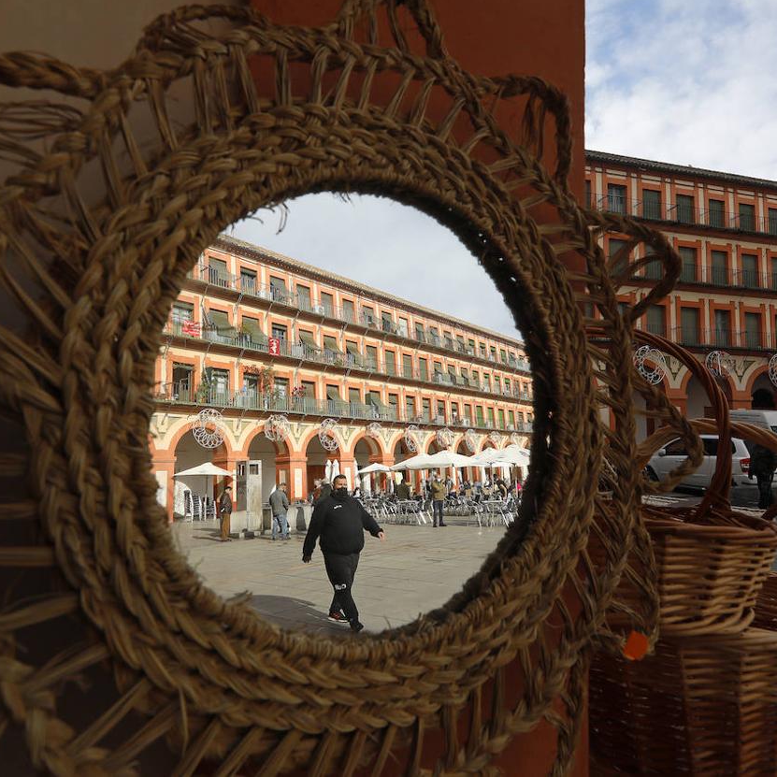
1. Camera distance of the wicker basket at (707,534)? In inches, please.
41.4 inches
